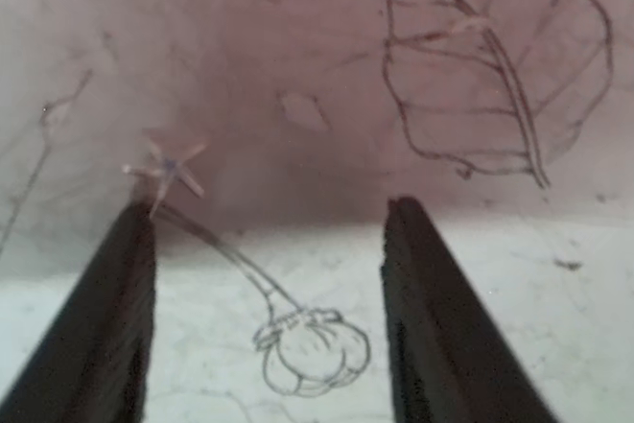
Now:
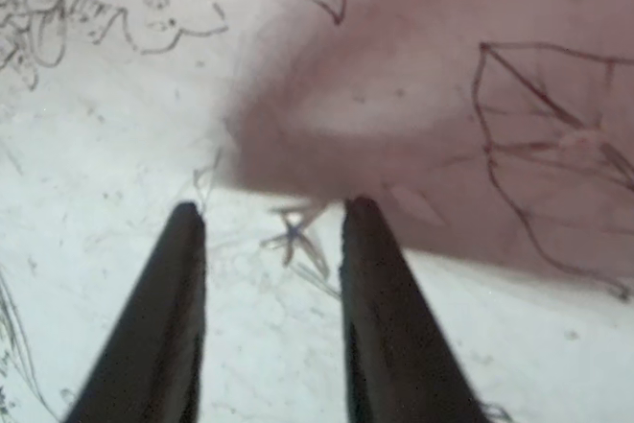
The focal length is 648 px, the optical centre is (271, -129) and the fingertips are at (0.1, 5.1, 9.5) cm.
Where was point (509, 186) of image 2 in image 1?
[397, 80]
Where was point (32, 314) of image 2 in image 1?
out of view
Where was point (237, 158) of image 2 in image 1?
[110, 82]
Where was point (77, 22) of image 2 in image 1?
out of view
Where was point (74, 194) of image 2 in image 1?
out of view
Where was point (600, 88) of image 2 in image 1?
out of view
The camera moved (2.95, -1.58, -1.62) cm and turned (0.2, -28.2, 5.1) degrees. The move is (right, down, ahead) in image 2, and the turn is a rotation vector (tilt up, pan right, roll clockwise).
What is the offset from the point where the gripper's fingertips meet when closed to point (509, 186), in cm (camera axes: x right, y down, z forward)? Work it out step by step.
Match in image 1: (397, 80)
Lens distortion: small
Without the rotation = (397, 80) rotated by (-0.2, 28.2, -5.1) degrees = (826, 108)
Disparity in x = 826 - 509 = 317 px
Pixels from centre = 826 - 271 = 555 px
Depth = (focal length · move right - pixels from centre · move ahead) / disparity = (648 · 2.95 - 555 · (-1.62)) / 317 = (1911.6 - (-899.1)) / 317 = 2810.7 / 317 = 8.9 cm
Right of the camera ≈ 3.3 cm
Down from the camera ≈ 4.0 cm
Offset = (right, down, depth) - fingertips = (3.3, 4.0, 8.9) - (0.1, 5.1, 9.5) = (3.2, -1.1, -0.6) cm
Between the fingers? maybe
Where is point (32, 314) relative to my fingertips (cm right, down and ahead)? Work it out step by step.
Match in image 1: out of view, so can't triangulate
Depth by eye ≈ 13.7 cm
Right of the camera ≈ -5.1 cm
Down from the camera ≈ 8.7 cm
Offset = (right, down, depth) - fingertips = (-5.1, 8.7, 13.7) - (0.1, 5.1, 9.5) = (-5.2, 3.6, 4.2) cm
Between the fingers? no
